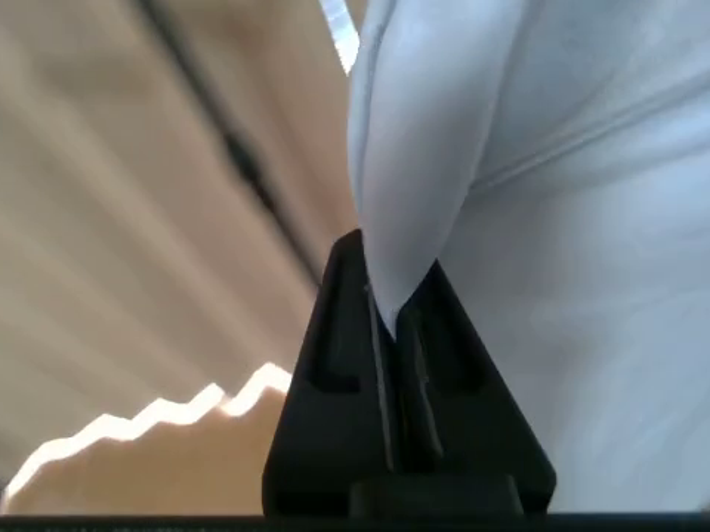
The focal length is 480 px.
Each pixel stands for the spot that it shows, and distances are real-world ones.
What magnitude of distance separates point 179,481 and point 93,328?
450 millimetres

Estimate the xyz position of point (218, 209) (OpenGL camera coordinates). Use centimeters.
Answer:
(-21.2, 8.7, -72.8)

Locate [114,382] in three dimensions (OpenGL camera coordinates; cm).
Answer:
(-52.2, -25.2, -101.2)

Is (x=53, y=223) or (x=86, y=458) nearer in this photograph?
(x=53, y=223)

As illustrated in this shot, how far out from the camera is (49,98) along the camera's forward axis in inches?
22.59

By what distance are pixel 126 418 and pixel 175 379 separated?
0.713ft

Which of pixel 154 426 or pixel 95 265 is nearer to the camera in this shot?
pixel 95 265

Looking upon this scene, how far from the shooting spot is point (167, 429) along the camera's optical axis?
3.875 ft

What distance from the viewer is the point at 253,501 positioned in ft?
3.381

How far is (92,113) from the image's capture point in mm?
597

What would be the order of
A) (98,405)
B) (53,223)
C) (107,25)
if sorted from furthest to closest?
(98,405) > (53,223) > (107,25)

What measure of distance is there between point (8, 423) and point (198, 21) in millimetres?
1046

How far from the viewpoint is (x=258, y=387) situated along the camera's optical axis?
1.103m

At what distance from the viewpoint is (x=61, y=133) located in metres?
0.607

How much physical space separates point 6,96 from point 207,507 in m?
0.896

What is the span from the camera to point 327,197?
2.581 ft

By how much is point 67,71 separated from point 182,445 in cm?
90.5

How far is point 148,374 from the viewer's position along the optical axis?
100.4cm

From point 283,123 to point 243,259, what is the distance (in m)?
0.249

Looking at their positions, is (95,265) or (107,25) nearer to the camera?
(107,25)

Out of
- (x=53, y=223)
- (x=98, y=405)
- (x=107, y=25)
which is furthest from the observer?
(x=98, y=405)

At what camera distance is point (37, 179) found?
2.161 feet

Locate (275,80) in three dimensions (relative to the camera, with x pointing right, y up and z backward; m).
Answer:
(-0.107, 0.246, -0.631)
